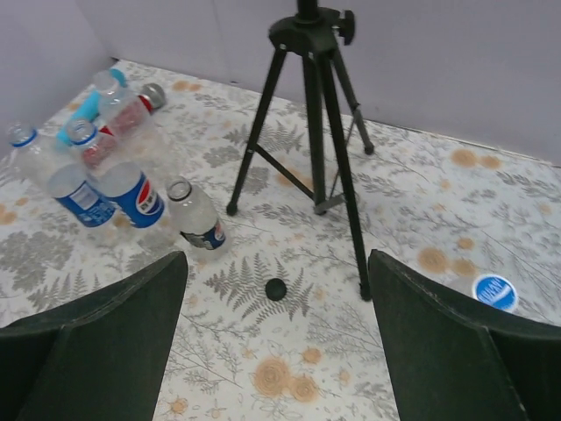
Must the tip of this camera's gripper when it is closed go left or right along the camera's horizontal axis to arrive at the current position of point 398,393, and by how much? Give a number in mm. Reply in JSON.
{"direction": "right", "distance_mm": 40}

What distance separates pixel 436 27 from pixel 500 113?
0.560 ft

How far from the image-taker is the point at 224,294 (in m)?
0.49

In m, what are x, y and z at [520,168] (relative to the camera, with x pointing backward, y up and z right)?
(-0.537, 0.072, 0.377)

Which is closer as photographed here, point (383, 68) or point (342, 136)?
point (342, 136)

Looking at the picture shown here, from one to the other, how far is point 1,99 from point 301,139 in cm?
66.0

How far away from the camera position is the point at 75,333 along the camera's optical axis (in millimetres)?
69

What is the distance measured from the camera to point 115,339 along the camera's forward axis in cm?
8.5

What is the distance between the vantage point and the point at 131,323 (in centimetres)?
9.4

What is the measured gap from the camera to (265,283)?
489 millimetres

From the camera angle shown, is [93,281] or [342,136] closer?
[342,136]

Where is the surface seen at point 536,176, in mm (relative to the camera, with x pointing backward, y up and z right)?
(-524, 58, 394)

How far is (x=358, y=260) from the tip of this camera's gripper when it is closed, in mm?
289

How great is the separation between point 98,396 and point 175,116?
719mm

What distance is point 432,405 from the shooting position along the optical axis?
0.286ft

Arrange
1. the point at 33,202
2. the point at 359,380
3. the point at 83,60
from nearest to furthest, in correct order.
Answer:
the point at 359,380 < the point at 33,202 < the point at 83,60

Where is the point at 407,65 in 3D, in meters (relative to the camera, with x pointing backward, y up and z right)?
(-0.540, 0.235, 0.200)

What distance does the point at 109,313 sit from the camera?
0.08 m

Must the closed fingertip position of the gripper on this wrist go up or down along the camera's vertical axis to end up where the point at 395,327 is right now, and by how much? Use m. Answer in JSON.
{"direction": "down", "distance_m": 0.019}

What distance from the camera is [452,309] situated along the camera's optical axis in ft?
0.28

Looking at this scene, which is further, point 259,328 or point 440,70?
point 440,70

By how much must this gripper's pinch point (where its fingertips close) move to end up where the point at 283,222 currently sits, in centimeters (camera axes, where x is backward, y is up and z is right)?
(-39.3, 0.7, 0.6)

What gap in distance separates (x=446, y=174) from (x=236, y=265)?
1.189 feet

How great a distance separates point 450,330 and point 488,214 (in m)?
0.50

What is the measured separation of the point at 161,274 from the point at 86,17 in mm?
976

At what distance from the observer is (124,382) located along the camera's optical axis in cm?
9.0

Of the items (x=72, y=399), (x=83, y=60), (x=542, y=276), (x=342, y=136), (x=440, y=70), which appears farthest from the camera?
(x=83, y=60)
